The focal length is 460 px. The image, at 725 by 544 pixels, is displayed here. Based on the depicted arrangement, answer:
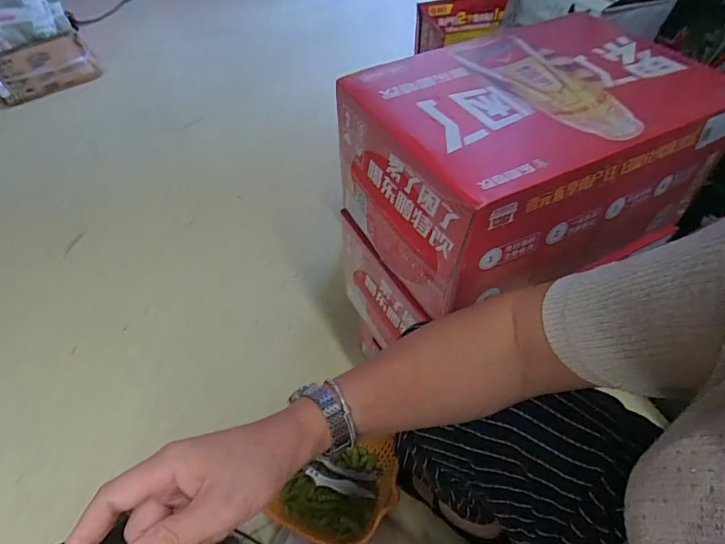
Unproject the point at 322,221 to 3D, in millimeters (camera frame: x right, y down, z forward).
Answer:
(-97, -121, 1096)

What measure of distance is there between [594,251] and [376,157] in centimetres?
28.2

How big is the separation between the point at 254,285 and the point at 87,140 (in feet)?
3.815

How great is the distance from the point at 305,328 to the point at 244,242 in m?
0.260

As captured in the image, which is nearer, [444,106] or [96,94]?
[444,106]

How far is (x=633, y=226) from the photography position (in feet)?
1.785

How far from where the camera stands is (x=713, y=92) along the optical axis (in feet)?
1.620

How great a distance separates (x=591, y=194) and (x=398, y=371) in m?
0.275

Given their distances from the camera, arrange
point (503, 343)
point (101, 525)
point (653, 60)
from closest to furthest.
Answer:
point (101, 525) → point (503, 343) → point (653, 60)

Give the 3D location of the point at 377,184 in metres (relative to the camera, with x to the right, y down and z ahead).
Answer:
(0.017, -0.100, 0.529)

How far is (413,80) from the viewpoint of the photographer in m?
0.532

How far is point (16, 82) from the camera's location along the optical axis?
1570mm

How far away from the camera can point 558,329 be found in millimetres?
331

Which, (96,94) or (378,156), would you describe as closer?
(378,156)

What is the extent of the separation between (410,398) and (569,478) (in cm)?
19.3

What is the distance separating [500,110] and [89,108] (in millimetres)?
1675

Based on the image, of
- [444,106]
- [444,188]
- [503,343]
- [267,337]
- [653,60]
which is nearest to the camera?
[503,343]

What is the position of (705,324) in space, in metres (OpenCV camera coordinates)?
(0.191, 0.030, 0.256)

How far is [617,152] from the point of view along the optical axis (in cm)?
43.9

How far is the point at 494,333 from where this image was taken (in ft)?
1.191

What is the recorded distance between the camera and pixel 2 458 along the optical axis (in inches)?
33.88

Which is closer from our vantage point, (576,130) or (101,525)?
(101,525)

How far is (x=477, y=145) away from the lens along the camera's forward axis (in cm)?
45.2
